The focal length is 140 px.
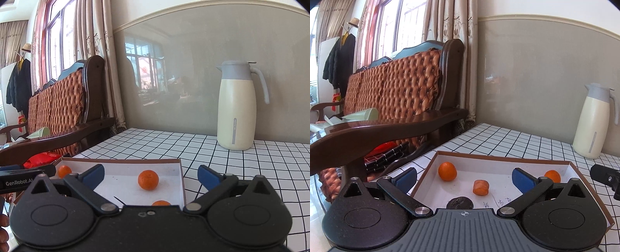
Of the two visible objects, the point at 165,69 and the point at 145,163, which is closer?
the point at 145,163

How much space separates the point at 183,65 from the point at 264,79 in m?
0.32

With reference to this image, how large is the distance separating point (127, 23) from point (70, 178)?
77.4cm

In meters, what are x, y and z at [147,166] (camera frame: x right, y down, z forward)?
(-0.009, 0.079, 0.319)

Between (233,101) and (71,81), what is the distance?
76.6 cm

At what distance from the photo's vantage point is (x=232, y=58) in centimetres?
41.8

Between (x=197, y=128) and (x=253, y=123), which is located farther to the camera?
(x=197, y=128)

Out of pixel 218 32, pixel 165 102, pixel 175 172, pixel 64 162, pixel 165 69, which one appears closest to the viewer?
pixel 175 172

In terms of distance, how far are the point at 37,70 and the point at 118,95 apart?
1.56 m

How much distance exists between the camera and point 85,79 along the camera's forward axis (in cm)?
60.6

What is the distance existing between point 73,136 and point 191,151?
0.44m

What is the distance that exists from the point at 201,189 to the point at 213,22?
568mm

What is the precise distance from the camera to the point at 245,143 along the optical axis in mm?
369

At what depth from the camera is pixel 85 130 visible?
1.857 feet

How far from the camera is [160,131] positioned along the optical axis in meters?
0.68

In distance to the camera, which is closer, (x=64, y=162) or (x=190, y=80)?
(x=64, y=162)

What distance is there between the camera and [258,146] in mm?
384

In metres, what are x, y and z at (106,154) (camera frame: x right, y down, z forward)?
(-0.151, 0.074, 0.468)

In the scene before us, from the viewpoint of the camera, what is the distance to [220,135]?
423 millimetres

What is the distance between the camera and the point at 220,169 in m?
0.32

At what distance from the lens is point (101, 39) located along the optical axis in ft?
2.04

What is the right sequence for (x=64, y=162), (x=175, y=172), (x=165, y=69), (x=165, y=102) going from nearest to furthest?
(x=175, y=172)
(x=64, y=162)
(x=165, y=69)
(x=165, y=102)

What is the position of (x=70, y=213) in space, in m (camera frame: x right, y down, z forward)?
(-0.034, 0.034, 0.046)
